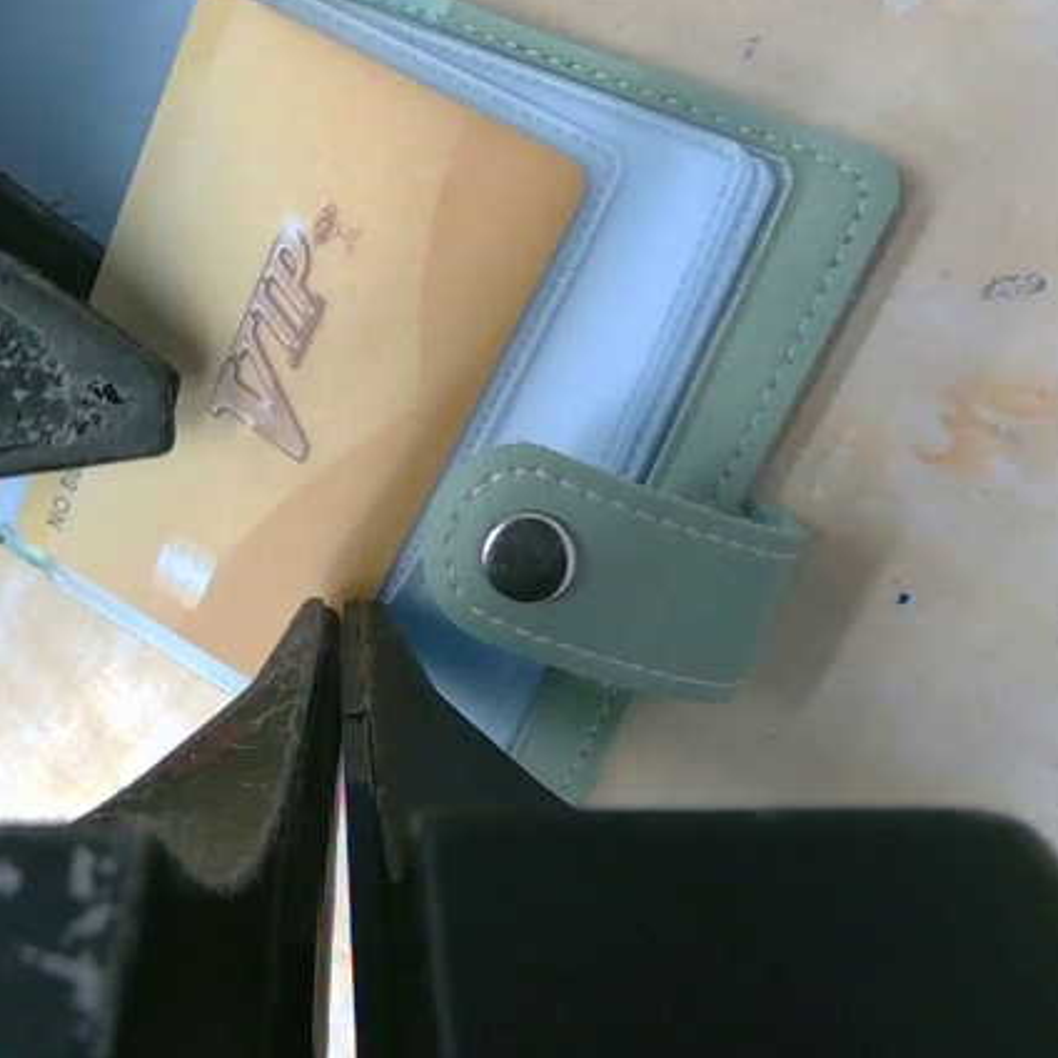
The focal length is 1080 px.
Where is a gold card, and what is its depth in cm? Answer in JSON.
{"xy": [343, 215], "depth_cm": 13.7}
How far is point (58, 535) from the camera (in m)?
0.161
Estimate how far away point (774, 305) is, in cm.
12.5
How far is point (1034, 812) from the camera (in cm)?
11.9
